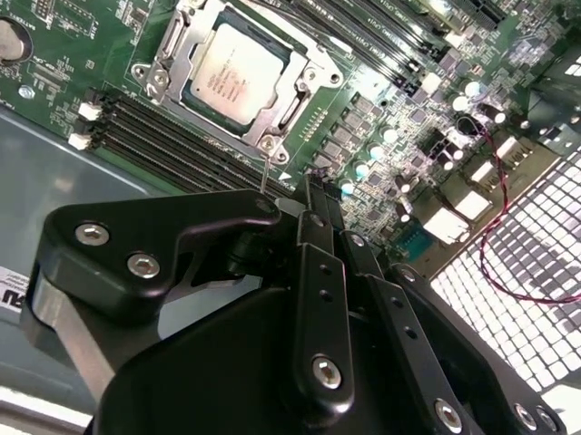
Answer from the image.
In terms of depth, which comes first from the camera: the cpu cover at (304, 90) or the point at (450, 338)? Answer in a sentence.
When the cpu cover at (304, 90) and the point at (450, 338) are compared by distance to the camera, the closer is the point at (450, 338).
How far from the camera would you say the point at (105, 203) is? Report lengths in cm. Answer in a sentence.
The point at (105, 203) appears at a camera distance of 8.2 centimetres.
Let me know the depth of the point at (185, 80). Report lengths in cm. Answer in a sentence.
The depth of the point at (185, 80) is 19.6 centimetres.
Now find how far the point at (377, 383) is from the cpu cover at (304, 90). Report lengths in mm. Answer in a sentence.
The vector from the cpu cover at (304, 90) to the point at (377, 383) has a length of 166 millimetres.
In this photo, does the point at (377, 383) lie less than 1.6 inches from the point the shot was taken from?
No.
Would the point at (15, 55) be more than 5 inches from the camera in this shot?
Yes.
